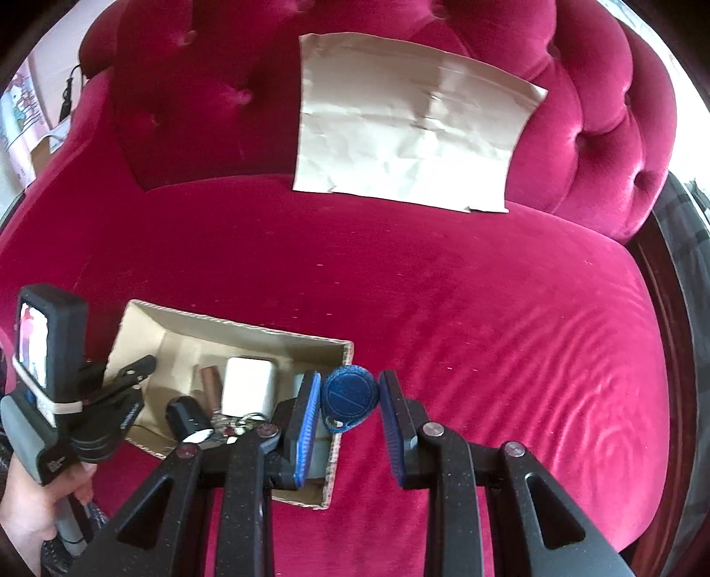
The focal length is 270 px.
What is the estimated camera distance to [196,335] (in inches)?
9.10

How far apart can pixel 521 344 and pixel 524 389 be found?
4.9 cm

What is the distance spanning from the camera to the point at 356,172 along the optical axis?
339 mm

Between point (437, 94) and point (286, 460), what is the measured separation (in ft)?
1.236

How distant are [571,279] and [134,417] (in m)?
0.503

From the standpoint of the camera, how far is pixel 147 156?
1.137ft

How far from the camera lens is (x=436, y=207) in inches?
13.18

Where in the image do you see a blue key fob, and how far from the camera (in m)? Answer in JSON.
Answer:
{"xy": [351, 395], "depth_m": 0.111}

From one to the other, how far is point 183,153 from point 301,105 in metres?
0.236

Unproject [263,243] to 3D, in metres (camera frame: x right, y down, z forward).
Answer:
(-0.103, -0.074, 0.304)

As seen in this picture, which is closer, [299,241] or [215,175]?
[299,241]

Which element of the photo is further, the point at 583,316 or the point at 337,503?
the point at 583,316

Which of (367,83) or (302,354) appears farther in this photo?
(367,83)

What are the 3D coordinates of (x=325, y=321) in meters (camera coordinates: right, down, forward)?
(-0.025, 0.014, 0.262)

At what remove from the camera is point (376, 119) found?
29.6 centimetres

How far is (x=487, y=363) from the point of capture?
0.243 meters

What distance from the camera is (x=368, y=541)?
171 mm

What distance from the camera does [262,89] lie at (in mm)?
277

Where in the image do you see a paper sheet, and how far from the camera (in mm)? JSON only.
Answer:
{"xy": [413, 124], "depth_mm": 296}
